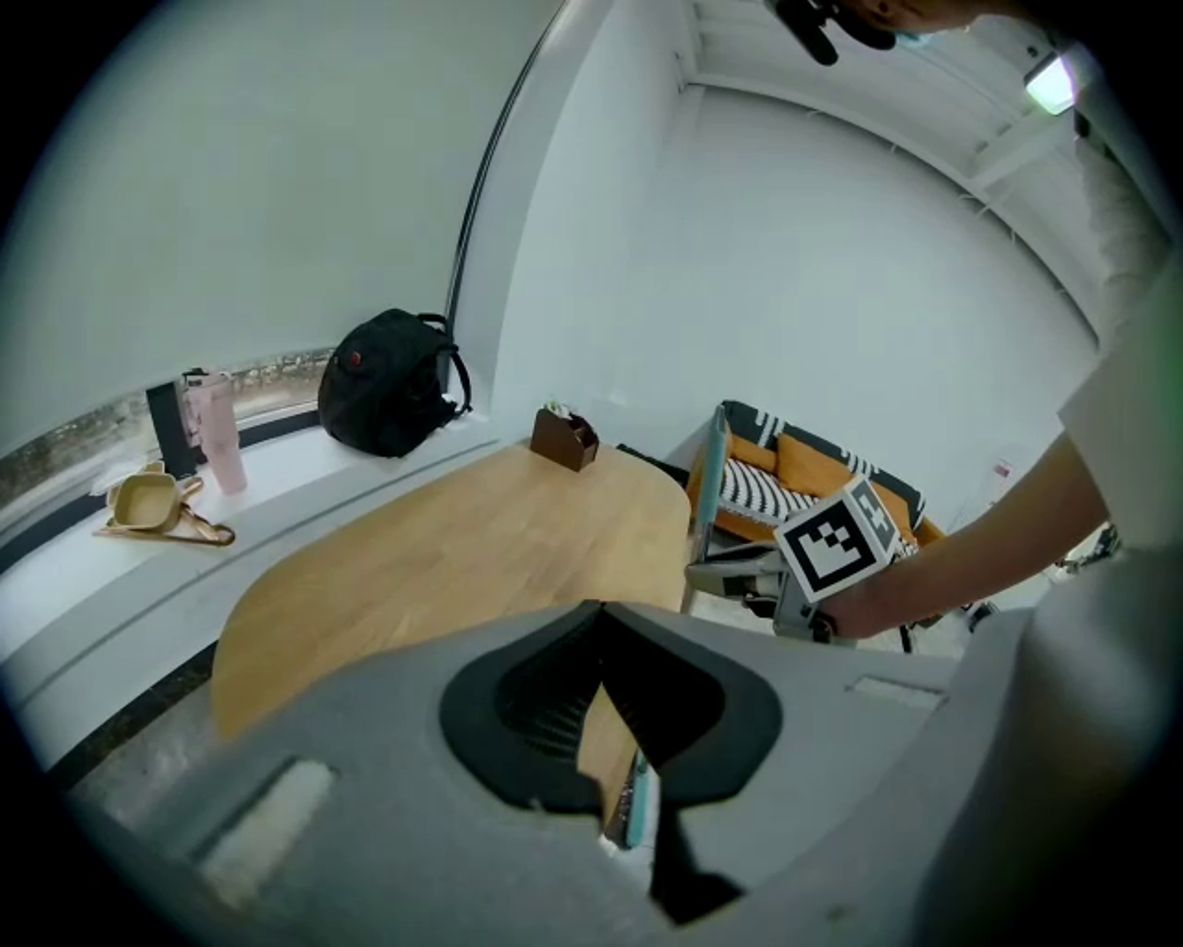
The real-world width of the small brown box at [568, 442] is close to 0.114 meters.
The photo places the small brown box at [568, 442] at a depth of 0.689 meters.
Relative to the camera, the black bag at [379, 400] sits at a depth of 0.529 meters.
